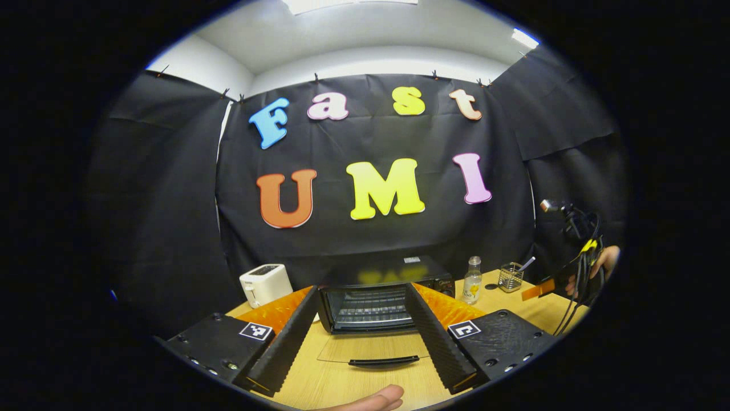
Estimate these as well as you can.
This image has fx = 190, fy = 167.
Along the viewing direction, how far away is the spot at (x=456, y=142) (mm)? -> Roughly 769 mm
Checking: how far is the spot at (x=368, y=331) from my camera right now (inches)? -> Roughly 14.3 in
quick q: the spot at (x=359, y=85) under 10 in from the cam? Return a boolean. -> False
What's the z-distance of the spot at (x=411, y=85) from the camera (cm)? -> Roughly 79.6 cm
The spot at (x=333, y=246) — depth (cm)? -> Roughly 74.6 cm
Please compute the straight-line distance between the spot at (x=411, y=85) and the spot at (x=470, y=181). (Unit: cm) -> Roughly 70.8 cm
